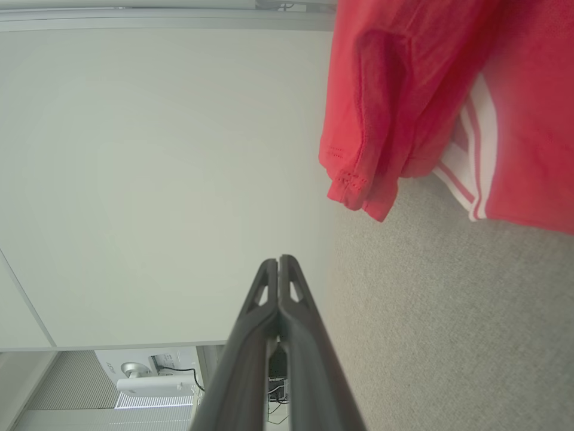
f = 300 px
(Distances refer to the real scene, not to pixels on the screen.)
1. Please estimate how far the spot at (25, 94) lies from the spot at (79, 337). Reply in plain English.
Going straight from the spot at (25, 94) to the spot at (79, 337) covers 751 millimetres.
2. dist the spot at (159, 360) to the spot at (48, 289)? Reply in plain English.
distance from the spot at (159, 360) to the spot at (48, 289) is roughly 568 millimetres
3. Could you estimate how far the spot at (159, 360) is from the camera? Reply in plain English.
The spot at (159, 360) sits 1200 millimetres from the camera.
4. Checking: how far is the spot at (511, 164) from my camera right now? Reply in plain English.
The distance from the camera to the spot at (511, 164) is 127 millimetres.
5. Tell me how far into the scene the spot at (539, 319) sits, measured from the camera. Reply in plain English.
The spot at (539, 319) sits 134 millimetres from the camera.
